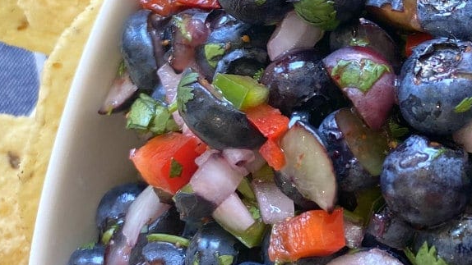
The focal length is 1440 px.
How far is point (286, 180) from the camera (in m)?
0.206
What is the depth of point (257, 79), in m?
0.214
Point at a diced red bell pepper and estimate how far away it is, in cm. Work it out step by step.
Location: (168, 160)
Edges: (137, 170), (205, 148)
Apparent span = sqrt((205 - 137)**2 + (170 - 148)**2) = 71 px
Real span ~ 1.1 cm
Depth = focal length * real span / apparent span = 1440 * 1.1 / 71 = 22.3 cm
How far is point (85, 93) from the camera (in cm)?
24.1
